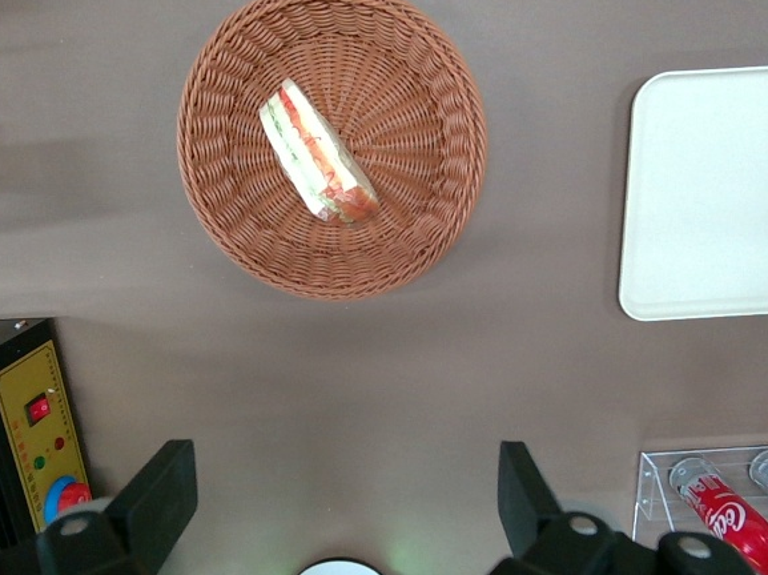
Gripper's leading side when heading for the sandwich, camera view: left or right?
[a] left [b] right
[a] left
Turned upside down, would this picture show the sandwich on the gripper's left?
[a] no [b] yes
[a] no
